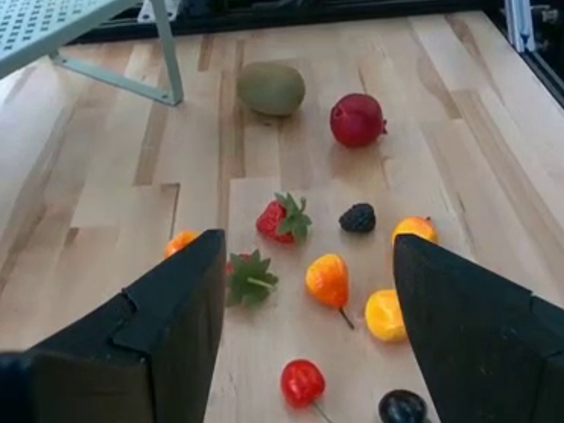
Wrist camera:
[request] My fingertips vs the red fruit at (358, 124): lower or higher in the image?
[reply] Lower.
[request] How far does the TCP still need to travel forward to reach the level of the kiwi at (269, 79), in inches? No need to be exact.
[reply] 15 in.
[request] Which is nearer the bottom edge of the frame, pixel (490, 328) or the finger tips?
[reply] Pixel (490, 328).
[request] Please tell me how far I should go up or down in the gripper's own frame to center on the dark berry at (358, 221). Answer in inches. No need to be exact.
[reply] Down: 4 in.
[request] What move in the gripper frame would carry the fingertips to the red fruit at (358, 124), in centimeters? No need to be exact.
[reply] Right: 7 cm; down: 6 cm; forward: 31 cm.
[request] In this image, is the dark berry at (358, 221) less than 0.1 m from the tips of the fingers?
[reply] No.
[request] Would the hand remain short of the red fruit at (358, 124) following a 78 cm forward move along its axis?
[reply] No.
